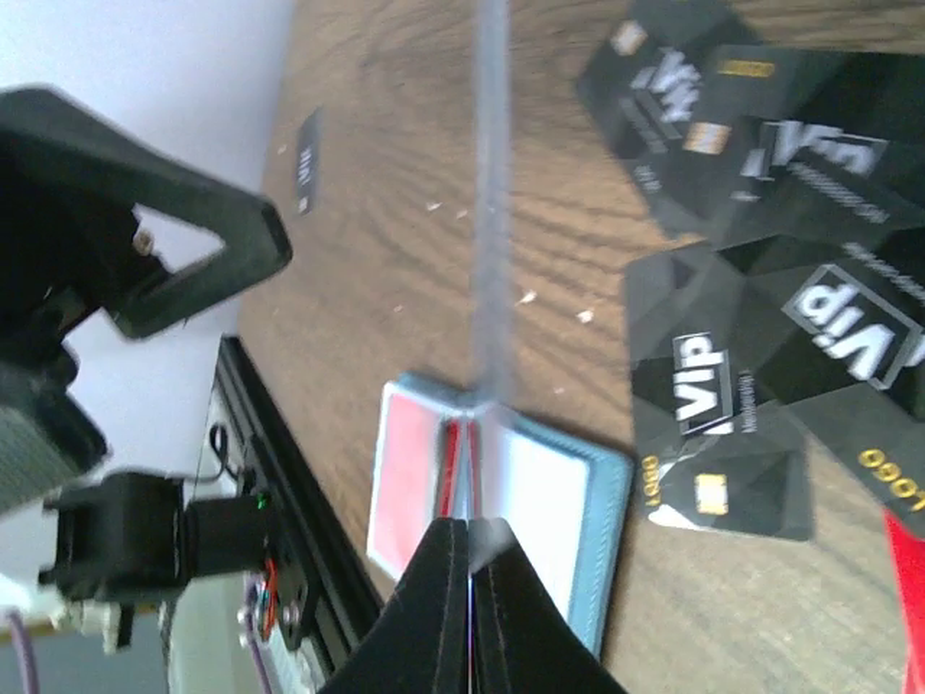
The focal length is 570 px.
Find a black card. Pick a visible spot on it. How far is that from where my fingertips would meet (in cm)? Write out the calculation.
Where the fingertips would meet: pixel (468, 550), depth ≈ 9.5 cm
Black card: pixel (720, 451), depth ≈ 16.2 cm
Ahead = object depth − fingertip depth = 16.2 − 9.5 = 6.7 cm
Right of the fingertips ≈ 7.4 cm
Down from the fingertips ≈ -0.4 cm
Distance = √(ahead² + right² + down²) = √(6.7² + 7.4² + (-0.4)²) = 10.0 cm
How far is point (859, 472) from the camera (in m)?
0.133
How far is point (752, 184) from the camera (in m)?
0.158
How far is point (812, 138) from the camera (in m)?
0.145
